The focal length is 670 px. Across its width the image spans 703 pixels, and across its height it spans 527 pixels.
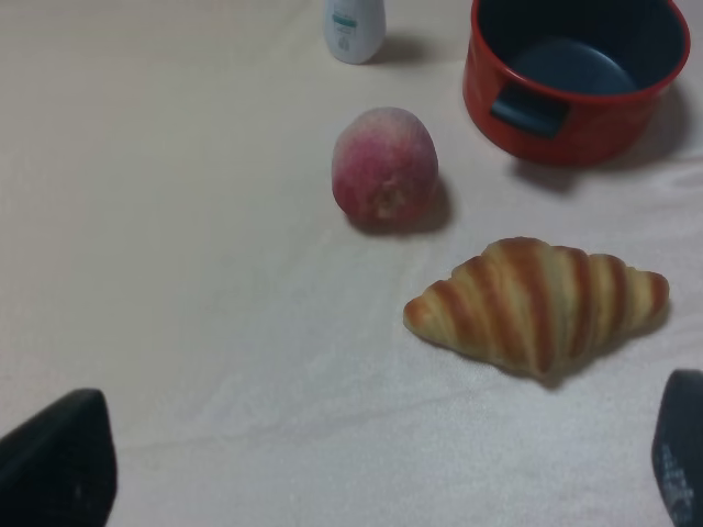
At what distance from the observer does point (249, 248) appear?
1.407ft

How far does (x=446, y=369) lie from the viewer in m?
0.387

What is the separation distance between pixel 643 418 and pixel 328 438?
17.4 centimetres

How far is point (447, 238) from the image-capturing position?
1.430 feet

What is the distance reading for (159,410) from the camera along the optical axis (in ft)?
1.215

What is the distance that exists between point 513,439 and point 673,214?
0.200 metres

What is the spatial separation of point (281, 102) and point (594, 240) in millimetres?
243

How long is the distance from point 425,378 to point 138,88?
0.306m

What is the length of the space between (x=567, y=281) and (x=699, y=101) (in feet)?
0.790

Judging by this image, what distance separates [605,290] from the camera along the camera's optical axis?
0.373 metres

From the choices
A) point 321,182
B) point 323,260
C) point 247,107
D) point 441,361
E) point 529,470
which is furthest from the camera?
point 247,107

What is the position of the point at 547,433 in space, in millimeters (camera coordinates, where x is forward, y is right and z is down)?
(368, 108, 94)

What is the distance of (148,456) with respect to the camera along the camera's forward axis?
0.357 metres

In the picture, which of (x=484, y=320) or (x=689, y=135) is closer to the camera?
(x=484, y=320)

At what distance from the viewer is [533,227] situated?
442 mm

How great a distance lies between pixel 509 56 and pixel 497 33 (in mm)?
23

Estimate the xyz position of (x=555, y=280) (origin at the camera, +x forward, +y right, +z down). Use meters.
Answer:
(0.366, 0.112, 0.011)

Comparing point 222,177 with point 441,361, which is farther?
point 222,177

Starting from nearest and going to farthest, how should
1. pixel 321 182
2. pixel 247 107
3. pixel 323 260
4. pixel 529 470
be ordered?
pixel 529 470
pixel 323 260
pixel 321 182
pixel 247 107

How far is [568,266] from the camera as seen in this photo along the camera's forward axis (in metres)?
0.374

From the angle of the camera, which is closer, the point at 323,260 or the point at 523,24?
the point at 323,260

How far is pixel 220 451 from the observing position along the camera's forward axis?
359mm

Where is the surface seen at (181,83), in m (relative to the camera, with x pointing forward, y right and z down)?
(0.507, -0.127, -0.133)
